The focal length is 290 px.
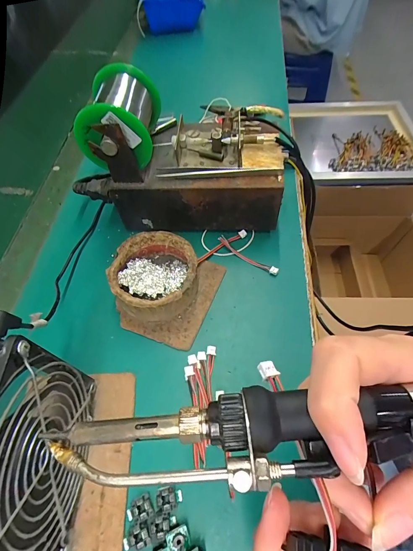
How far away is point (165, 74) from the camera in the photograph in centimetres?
108.3

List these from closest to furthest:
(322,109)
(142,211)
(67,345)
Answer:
(67,345), (142,211), (322,109)

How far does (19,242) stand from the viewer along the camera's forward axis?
0.361 meters

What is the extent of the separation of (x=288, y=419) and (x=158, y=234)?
22.7 centimetres

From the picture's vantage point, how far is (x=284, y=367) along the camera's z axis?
26.9 centimetres

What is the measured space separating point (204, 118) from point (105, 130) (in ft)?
0.892

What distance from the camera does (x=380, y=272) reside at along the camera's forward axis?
1270 mm

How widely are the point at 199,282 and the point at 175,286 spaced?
2.8 cm

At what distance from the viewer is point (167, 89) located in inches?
45.17

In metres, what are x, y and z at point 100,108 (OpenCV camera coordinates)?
(-0.089, -0.141, 0.249)

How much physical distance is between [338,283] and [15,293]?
1129 mm

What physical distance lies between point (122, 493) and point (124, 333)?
12.9 centimetres

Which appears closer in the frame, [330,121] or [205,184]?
[205,184]

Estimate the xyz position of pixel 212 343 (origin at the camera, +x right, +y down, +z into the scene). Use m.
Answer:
(0.005, 0.065, 0.281)

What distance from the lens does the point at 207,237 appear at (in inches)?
13.95

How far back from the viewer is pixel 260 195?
11.68 inches

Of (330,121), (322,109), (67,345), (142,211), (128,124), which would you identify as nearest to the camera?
(128,124)

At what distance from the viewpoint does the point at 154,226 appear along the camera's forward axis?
347mm

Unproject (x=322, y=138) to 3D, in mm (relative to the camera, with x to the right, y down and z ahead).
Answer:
(429, -506, 1089)

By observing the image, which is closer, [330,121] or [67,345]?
[67,345]

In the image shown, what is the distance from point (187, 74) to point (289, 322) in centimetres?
106.2

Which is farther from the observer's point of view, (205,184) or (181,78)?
(181,78)

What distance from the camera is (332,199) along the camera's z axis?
0.963 metres
